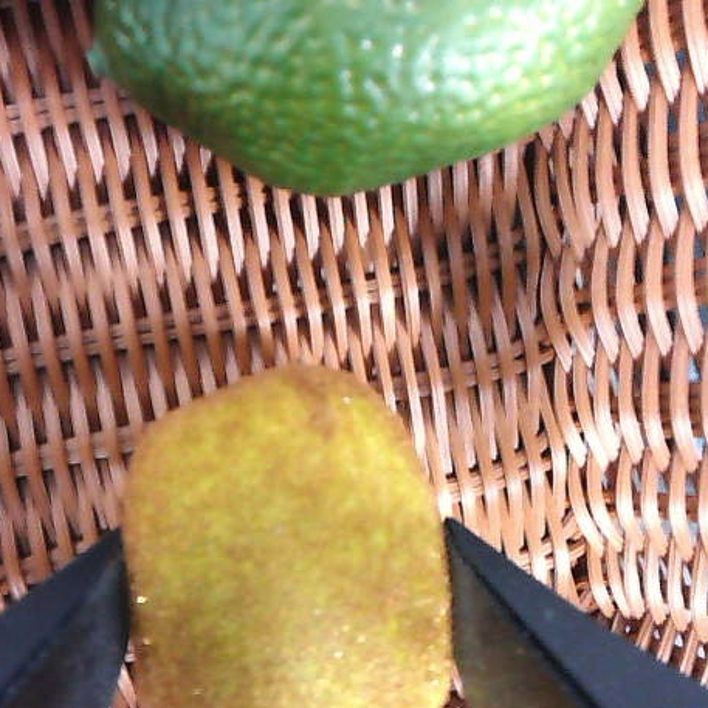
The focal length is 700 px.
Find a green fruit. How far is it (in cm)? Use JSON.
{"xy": [355, 76], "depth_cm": 9.7}
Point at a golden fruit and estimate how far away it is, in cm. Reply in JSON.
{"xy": [287, 556], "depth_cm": 9.9}
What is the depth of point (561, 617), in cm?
8.7
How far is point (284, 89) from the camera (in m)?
0.099
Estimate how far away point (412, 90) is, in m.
0.099
